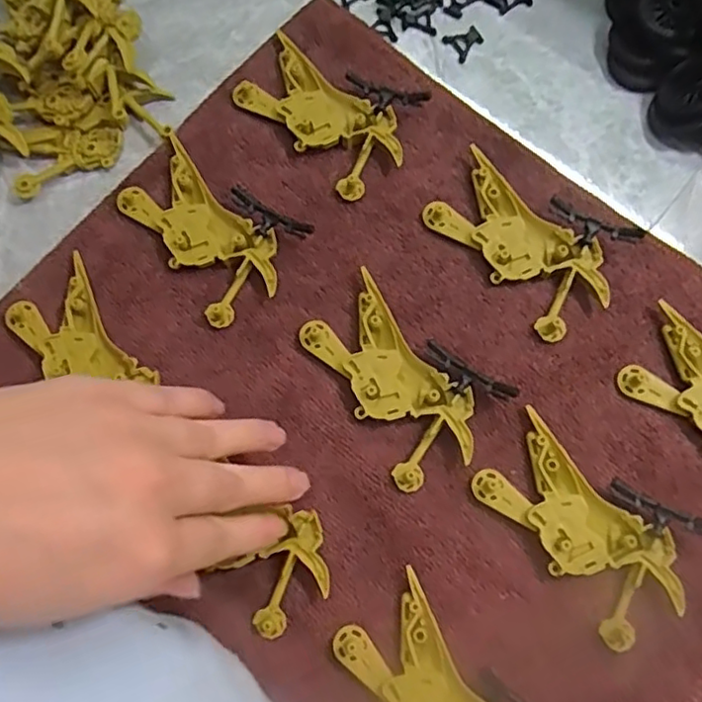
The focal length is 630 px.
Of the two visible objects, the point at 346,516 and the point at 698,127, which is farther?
the point at 698,127

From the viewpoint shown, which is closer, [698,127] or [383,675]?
[383,675]

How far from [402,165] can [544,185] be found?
0.256 ft

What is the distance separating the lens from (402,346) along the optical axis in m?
0.314

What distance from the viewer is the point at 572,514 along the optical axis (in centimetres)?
29.3

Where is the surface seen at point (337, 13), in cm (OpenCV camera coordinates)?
(-0.8, -19.8, 36.7)

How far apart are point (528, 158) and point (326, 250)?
12.4cm

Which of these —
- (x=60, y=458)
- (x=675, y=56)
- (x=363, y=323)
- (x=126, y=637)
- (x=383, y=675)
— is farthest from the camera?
(x=675, y=56)

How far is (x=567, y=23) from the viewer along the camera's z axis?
0.376 meters

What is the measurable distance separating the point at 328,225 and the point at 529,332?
0.394 feet

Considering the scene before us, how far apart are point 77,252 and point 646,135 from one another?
0.322 metres

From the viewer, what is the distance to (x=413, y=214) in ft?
1.115

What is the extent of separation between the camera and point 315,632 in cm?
28.8

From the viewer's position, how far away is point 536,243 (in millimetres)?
328

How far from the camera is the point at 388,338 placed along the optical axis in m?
0.316

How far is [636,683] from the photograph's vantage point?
0.909 ft

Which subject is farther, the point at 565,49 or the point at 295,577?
the point at 565,49

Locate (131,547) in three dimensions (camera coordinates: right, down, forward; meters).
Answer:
(-0.067, 0.060, 0.193)

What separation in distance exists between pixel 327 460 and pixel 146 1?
0.990ft

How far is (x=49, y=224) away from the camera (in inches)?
13.83

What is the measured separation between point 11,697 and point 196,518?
76 mm

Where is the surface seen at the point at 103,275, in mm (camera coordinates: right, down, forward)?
(-131, -40, 331)

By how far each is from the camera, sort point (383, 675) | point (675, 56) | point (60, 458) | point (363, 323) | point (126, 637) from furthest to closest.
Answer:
1. point (675, 56)
2. point (363, 323)
3. point (383, 675)
4. point (126, 637)
5. point (60, 458)
